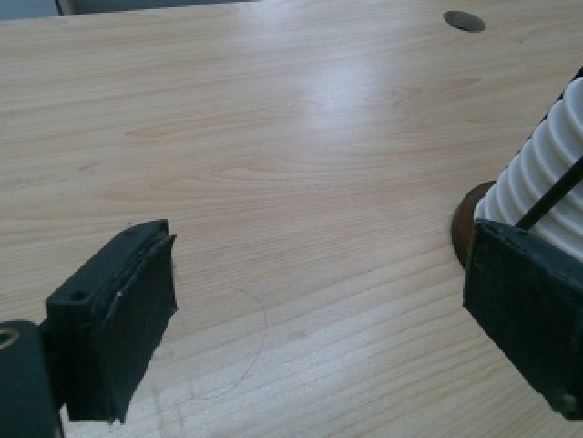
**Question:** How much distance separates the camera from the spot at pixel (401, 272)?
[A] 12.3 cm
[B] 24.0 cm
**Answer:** [B] 24.0 cm

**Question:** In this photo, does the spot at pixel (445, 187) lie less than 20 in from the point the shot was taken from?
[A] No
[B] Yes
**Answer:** [B] Yes

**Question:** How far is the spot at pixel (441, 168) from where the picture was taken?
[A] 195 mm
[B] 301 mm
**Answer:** [B] 301 mm

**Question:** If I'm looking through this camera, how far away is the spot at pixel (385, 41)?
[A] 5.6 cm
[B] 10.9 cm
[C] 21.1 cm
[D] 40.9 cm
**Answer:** [D] 40.9 cm

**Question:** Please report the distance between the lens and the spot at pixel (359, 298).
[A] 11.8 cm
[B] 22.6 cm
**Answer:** [B] 22.6 cm

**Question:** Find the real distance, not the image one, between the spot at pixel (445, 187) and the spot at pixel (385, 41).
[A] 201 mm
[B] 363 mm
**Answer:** [A] 201 mm

